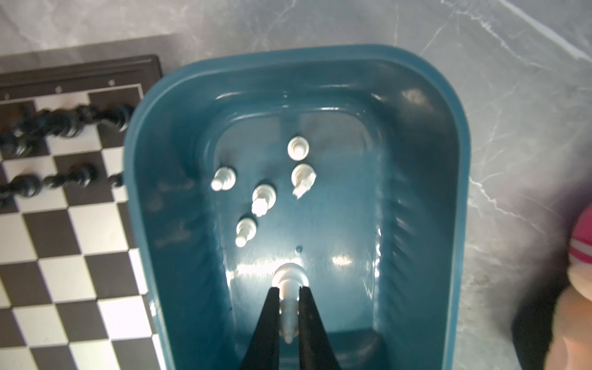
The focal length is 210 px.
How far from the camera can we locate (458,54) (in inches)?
5.84

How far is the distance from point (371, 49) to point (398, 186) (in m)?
0.092

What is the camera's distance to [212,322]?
165 millimetres

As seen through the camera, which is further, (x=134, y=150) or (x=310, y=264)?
(x=310, y=264)

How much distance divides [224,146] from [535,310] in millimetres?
298

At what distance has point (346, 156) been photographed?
158 millimetres

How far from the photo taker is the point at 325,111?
0.151m

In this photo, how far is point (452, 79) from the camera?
0.151 meters

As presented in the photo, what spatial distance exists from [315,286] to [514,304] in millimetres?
181

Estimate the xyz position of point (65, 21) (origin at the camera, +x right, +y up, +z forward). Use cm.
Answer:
(-15.8, 10.4, 14.6)

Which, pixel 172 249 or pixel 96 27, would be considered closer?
pixel 172 249

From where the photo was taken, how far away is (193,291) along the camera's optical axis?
14.2 cm

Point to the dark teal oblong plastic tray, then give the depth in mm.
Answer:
[461,160], 96 mm

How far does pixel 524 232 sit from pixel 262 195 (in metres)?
0.220

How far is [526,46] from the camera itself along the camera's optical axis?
0.483 ft

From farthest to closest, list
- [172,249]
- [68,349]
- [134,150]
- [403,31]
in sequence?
[68,349] → [403,31] → [172,249] → [134,150]

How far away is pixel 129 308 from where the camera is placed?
0.167m

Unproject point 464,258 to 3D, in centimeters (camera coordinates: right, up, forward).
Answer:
(15.1, -6.4, 17.9)
